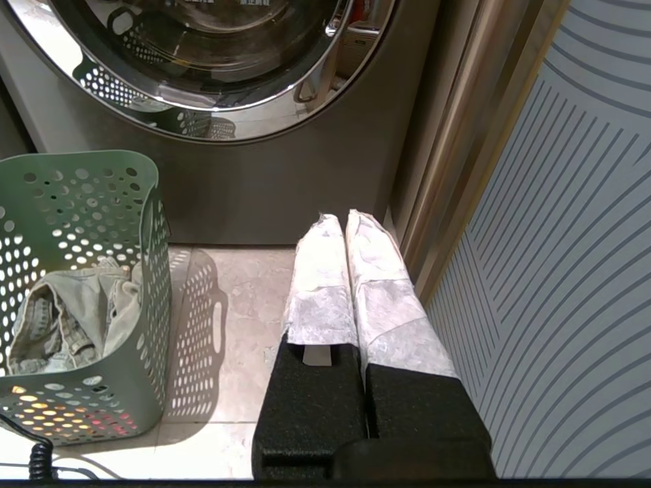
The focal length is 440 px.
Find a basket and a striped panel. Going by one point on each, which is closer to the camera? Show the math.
Basket: pixel (76, 196), depth ≈ 71.9 cm
Striped panel: pixel (618, 237), depth ≈ 28.6 cm
Compare the depths: 28.6 < 71.9
Answer: striped panel
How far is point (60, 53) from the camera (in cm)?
56.2
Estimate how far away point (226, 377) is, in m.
0.75
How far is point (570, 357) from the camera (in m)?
0.33
